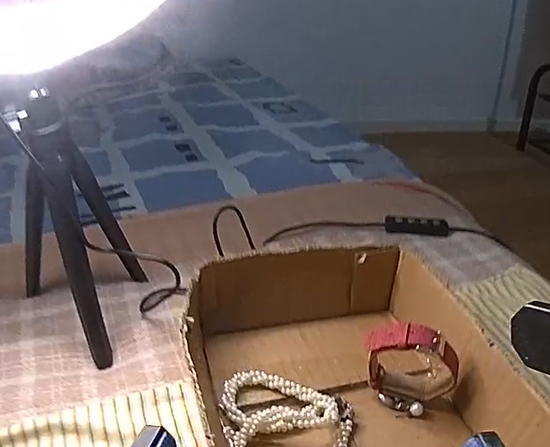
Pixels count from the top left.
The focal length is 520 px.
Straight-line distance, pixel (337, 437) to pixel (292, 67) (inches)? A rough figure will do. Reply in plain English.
A straight line from pixel (337, 437) to pixel (292, 67) would be 62 inches long.

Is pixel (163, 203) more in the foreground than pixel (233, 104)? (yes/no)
yes

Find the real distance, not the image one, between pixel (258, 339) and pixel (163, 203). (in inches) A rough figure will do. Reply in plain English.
Measured in 3D, the distance from pixel (258, 339) to pixel (163, 203) is 12 inches.

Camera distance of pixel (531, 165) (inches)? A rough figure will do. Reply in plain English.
Relative to the camera, pixel (531, 165) sits at a depth of 69 inches.

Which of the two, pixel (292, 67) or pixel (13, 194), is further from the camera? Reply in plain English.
Of pixel (292, 67) and pixel (13, 194), the more distant from the viewpoint is pixel (292, 67).

